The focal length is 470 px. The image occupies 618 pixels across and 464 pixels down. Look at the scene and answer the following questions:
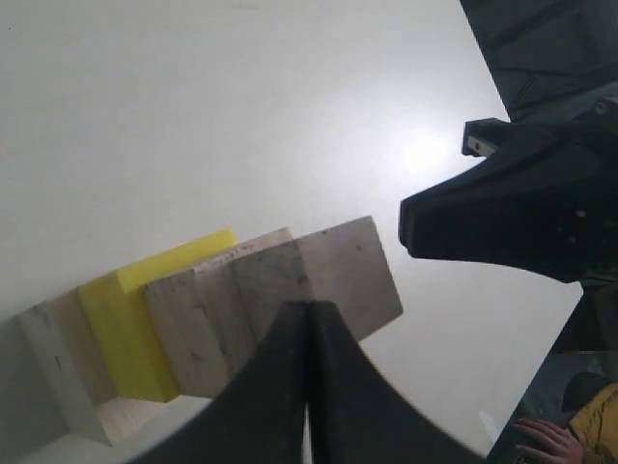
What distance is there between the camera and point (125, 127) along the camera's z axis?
37.0cm

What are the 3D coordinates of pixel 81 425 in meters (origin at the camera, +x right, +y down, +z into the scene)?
(-0.127, 0.121, 0.270)

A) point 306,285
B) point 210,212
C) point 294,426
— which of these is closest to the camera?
point 294,426

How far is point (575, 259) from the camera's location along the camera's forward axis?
183 mm

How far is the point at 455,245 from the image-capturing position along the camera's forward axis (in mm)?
189

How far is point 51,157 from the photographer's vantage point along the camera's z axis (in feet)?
1.08

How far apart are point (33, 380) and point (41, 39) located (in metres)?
0.24

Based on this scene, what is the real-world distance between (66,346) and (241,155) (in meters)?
0.24

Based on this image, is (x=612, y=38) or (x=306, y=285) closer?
(x=306, y=285)

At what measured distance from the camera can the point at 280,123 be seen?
47.4 cm

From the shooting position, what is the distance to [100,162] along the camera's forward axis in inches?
13.81

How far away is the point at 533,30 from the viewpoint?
2010 millimetres

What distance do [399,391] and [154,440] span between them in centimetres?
25.3

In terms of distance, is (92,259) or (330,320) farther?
(92,259)

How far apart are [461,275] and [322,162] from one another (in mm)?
246

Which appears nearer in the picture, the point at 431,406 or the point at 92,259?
the point at 92,259

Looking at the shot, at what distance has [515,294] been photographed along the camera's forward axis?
0.68 meters

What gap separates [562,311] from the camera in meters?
0.75

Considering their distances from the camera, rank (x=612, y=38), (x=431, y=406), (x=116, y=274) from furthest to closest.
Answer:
(x=612, y=38) → (x=431, y=406) → (x=116, y=274)

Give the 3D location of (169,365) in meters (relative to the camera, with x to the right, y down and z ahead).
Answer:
(-0.058, 0.065, 0.200)

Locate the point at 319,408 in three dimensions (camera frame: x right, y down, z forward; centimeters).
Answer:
(0.2, 3.6, 8.6)

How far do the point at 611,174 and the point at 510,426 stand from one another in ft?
1.75

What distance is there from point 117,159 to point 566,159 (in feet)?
0.98
